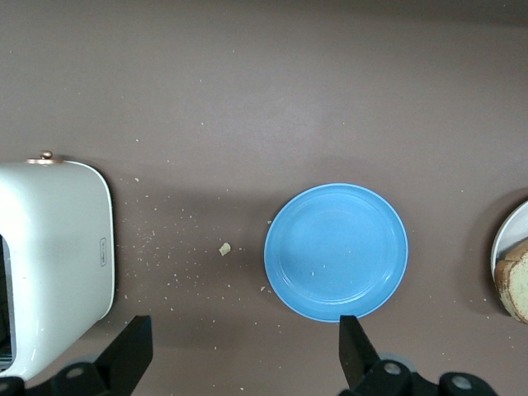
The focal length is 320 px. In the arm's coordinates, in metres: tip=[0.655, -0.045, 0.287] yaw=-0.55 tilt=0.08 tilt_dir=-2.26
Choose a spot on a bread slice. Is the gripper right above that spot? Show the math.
Bread slice: pixel (512, 268)
Where the gripper would land: (261, 211)
Gap right in the picture ≈ 0.337 m
Gap up in the picture ≈ -0.076 m
Picture right, in the arm's axes = (cos(yaw), sin(yaw)) = (cos(-0.55), sin(-0.55)) = (0.853, -0.523)
Picture up, in the arm's axes = (-sin(yaw), cos(yaw)) = (0.523, 0.853)
Move = gap right * picture right + gap up * picture up = 0.337 * (0.853, -0.523) + (-0.076) * (0.523, 0.853) = (0.248, -0.241) m
Goal = tip + move = (0.655, -0.045) + (0.248, -0.241) = (0.903, -0.286) m
Length of the move = sqrt(0.248^2 + (-0.241)^2) = 0.346 m
Lined up (within 0.02 m)? 0.346 >= 0.02, so no
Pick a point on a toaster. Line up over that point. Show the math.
Toaster: pixel (58, 274)
Where the gripper would land: (261, 211)
Gap right in the picture ≈ -0.208 m
Gap up in the picture ≈ -0.036 m
Picture right, in the arm's axes = (cos(yaw), sin(yaw)) = (cos(-0.55), sin(-0.55)) = (0.853, -0.523)
Picture up, in the arm's axes = (-sin(yaw), cos(yaw)) = (0.523, 0.853)
Move = gap right * picture right + gap up * picture up = -0.208 * (0.853, -0.523) + (-0.036) * (0.523, 0.853) = (-0.196, 0.078) m
Goal = tip + move = (0.655, -0.045) + (-0.196, 0.078) = (0.459, 0.033) m
Length of the move = sqrt((-0.196)^2 + 0.078^2) = 0.211 m
Lined up to begin with (within 0.02 m)? 0.211 >= 0.02, so no
